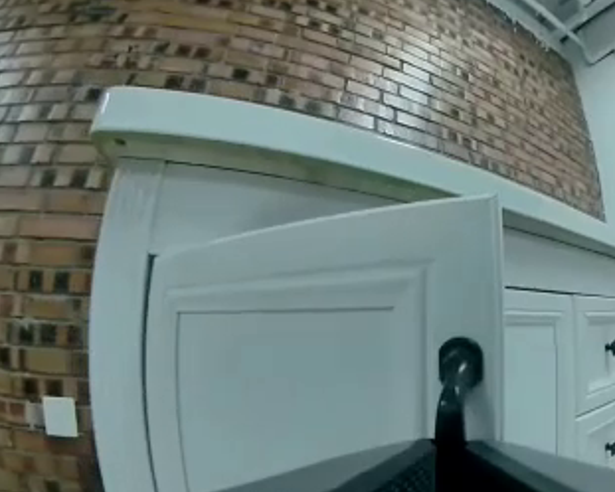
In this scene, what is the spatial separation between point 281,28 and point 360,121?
428mm

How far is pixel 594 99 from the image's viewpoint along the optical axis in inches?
47.64

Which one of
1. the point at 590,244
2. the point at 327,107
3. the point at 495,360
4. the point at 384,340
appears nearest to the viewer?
the point at 495,360

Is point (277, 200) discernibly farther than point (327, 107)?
No

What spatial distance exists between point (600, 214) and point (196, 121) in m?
1.789

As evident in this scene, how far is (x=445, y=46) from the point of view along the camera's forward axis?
1.082 metres

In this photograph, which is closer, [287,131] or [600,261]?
[287,131]

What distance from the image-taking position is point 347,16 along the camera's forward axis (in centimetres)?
101.0

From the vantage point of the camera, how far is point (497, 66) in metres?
1.137

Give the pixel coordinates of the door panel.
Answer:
(293, 372)

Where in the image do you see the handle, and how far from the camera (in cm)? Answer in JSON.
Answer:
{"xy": [445, 451], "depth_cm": 8.2}

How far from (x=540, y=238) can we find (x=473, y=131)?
0.781m

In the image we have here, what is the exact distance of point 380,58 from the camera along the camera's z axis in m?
0.984

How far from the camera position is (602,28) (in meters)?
1.143

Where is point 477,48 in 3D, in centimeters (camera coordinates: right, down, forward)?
(69.3, -96.9, 113.2)

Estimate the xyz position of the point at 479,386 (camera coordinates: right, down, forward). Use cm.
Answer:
(6.0, 5.2, 8.8)

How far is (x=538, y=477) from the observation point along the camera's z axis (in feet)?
0.156

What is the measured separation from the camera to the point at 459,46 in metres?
1.106

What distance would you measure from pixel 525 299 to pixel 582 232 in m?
0.177
